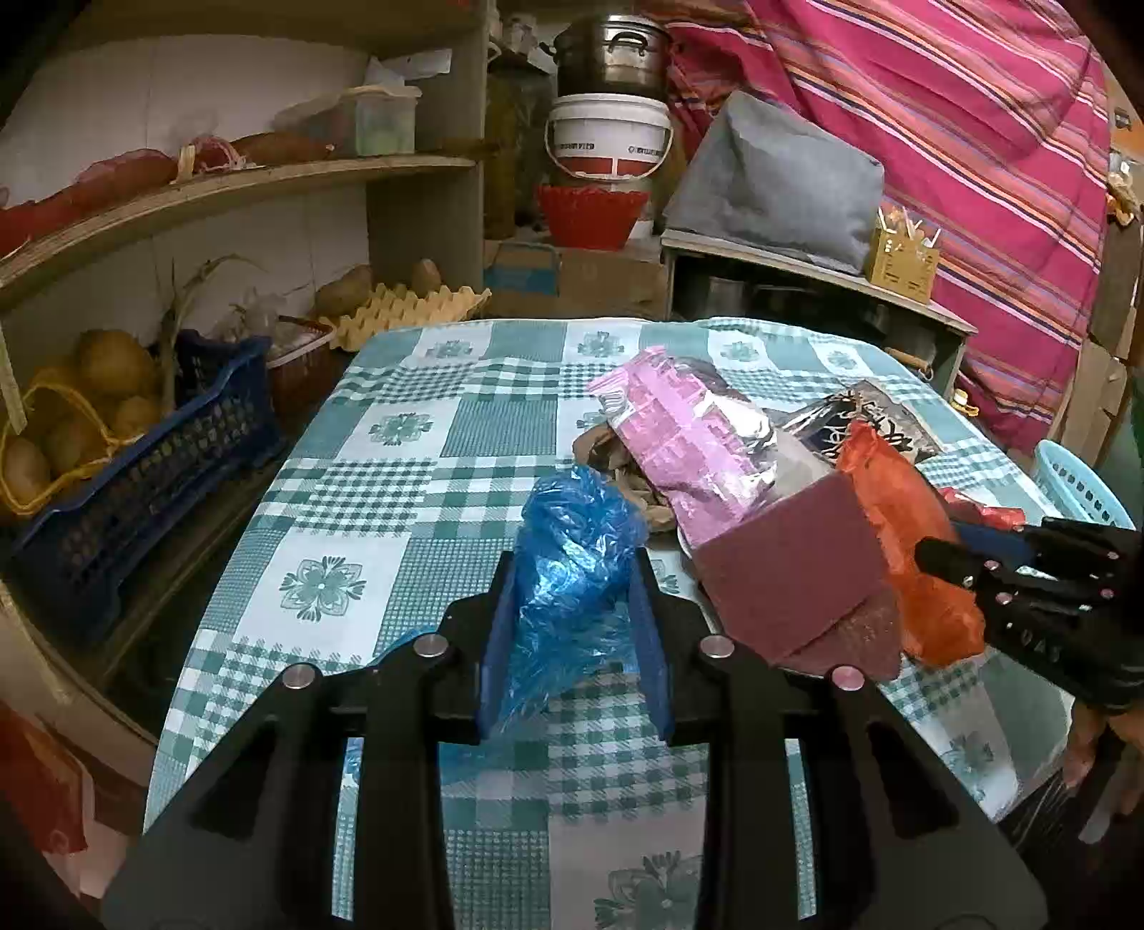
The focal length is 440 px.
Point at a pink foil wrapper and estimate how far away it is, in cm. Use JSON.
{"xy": [687, 437], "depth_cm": 21.2}
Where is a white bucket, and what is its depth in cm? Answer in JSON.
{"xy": [608, 136], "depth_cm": 81.7}
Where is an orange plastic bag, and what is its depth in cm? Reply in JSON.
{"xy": [909, 530], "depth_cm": 17.8}
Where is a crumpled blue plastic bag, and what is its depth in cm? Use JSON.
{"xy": [569, 573], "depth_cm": 10.8}
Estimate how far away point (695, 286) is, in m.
0.932
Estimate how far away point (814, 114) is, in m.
0.794
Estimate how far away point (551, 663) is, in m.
0.109
